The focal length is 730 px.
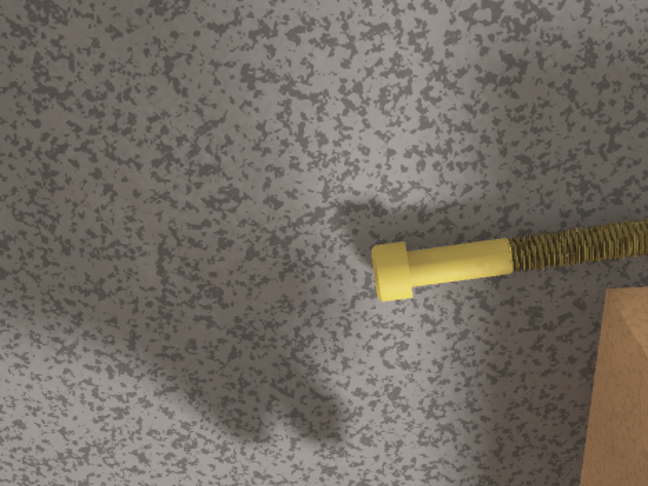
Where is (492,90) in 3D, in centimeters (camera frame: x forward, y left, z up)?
(10.9, -2.5, 2.3)

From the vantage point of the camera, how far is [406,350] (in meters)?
0.131

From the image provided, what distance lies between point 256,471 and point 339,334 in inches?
1.49

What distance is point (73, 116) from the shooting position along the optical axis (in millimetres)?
113

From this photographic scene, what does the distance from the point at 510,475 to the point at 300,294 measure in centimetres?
5.9

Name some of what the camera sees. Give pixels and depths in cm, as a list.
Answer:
- bolt (510, 256): 11.4 cm

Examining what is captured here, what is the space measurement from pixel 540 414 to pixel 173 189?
0.263ft

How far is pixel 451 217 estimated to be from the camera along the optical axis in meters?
0.119

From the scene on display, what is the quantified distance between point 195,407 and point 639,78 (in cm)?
9.6

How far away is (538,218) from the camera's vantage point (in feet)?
0.389

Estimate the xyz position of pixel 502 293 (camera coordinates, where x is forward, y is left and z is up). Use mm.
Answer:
(125, -31, -9)

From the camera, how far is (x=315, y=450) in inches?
5.64

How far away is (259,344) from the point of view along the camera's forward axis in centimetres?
13.2

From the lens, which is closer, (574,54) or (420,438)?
(574,54)

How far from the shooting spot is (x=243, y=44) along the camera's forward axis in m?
0.107

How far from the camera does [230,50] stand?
10.8 centimetres

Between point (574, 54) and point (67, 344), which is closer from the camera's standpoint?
point (574, 54)
